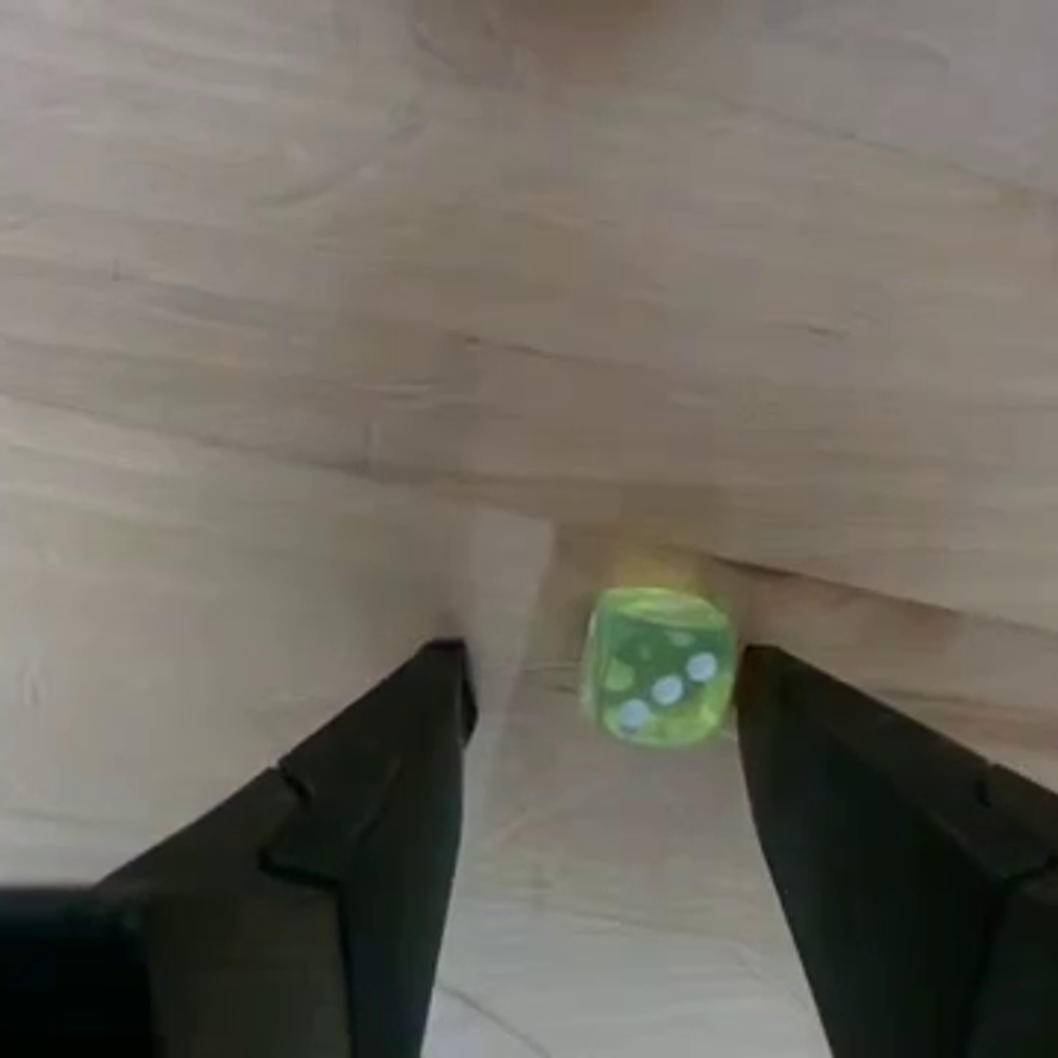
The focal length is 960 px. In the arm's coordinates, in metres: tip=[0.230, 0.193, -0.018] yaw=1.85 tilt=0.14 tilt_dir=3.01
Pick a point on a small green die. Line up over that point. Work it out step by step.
Small green die: at (659, 662)
Where the gripper would land: (615, 690)
Error right in the picture ≈ 0.002 m
Error up in the picture ≈ 0.008 m
Picture right, in the arm's axes = (cos(yaw), sin(yaw)) = (cos(1.85), sin(1.85)) = (-0.276, 0.961)
Picture up, in the arm's axes = (-sin(yaw), cos(yaw)) = (-0.961, -0.276)
Move = error right · picture right + error up · picture up = 0.002 · (-0.276, 0.961) + 0.008 · (-0.961, -0.276) = (-0.008, 0.000) m
Target = tip + move = (0.230, 0.193) + (-0.008, 0.000) = (0.222, 0.193) m
Distance to move = √((-0.008)² + 0.000²) = 0.008 m
Lined up already (within 0.02 m)? 0.008 < 0.02, so yes
